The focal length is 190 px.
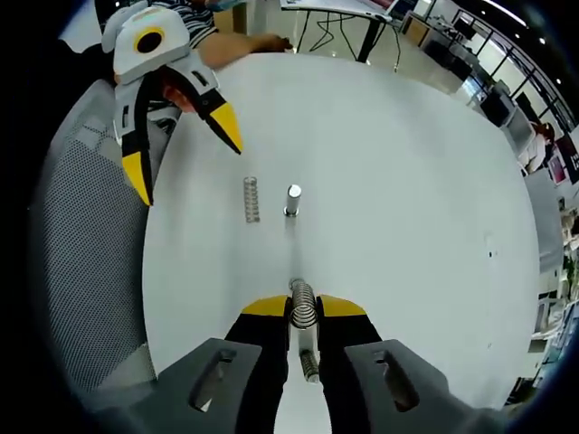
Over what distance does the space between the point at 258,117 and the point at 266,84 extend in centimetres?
9.8

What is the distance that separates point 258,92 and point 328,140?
159mm

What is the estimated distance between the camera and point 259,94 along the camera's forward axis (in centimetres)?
28.2

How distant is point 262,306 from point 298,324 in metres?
0.03

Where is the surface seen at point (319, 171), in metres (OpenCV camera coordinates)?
(0.030, -0.056, 0.240)

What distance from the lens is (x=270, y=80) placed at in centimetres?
29.9

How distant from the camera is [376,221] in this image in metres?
0.23

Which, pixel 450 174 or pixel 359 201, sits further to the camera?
pixel 450 174

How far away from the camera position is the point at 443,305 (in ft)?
0.64

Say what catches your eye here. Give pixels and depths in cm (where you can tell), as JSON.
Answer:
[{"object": "mesh chair", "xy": [90, 271]}, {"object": "spring", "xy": [302, 302], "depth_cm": 11.3}]

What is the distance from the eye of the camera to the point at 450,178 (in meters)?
0.27

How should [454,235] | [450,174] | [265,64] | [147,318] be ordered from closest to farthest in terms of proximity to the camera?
[147,318] → [454,235] → [450,174] → [265,64]

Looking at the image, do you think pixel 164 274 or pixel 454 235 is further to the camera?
pixel 454 235

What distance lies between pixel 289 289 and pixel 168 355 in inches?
7.30

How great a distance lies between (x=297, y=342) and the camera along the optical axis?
6.84 inches

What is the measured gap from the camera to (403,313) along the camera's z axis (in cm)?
19.0

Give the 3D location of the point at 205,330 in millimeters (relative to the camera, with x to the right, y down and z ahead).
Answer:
(-101, 129, 169)

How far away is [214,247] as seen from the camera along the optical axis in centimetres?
20.0
